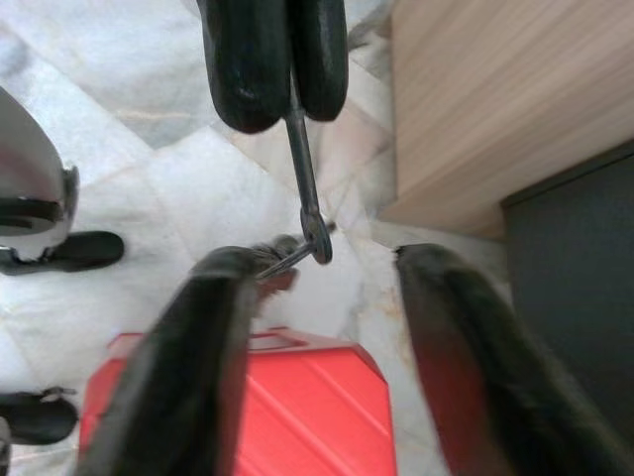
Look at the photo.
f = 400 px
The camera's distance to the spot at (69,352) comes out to 65cm.
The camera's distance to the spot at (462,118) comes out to 68cm.
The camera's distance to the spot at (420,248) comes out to 9cm.
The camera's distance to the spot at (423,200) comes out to 82cm.
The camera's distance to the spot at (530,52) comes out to 55cm.
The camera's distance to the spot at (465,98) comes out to 68cm.
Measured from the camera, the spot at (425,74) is 82cm away.
